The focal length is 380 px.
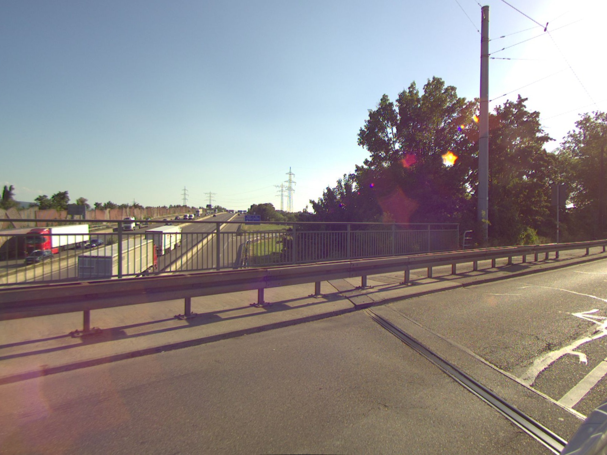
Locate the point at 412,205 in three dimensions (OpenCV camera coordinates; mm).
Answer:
(5977, -1156, 20421)

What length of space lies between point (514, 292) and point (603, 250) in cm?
1763

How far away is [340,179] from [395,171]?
11.0 feet

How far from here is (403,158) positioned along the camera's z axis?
83.6ft

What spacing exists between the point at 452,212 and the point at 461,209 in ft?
5.64

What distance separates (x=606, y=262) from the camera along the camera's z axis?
15.6 meters

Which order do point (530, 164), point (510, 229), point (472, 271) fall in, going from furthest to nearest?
point (530, 164) > point (510, 229) > point (472, 271)

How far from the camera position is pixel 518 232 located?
22.6 metres

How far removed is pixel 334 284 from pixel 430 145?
18.8 m

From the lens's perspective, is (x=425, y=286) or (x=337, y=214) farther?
(x=337, y=214)

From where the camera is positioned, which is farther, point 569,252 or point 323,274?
point 569,252

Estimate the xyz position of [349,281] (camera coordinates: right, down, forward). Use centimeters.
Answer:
(111, 125, 908)

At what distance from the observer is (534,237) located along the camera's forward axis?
24.0m

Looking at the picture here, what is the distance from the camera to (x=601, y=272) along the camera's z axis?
1245 centimetres

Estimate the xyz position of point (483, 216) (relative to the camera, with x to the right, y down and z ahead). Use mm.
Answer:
(9671, -556, 20132)

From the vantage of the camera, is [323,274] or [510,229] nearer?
[323,274]

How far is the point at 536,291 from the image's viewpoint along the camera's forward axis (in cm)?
873

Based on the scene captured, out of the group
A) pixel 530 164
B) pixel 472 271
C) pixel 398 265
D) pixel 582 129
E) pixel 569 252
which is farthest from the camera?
pixel 582 129

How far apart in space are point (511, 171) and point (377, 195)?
14.3 m

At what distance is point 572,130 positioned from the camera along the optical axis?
182ft

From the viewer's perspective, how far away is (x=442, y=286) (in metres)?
8.65

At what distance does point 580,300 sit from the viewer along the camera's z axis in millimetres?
7777

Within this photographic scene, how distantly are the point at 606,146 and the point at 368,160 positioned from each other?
46033 millimetres
